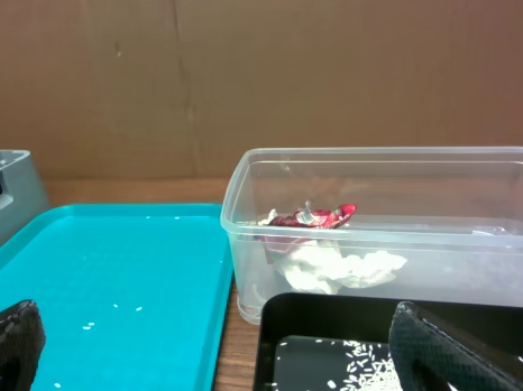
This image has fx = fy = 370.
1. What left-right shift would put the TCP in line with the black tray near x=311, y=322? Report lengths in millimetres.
Close to 82 mm to the right.
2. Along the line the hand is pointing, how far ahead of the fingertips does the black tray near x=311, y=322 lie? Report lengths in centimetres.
Estimated 16.4 cm.
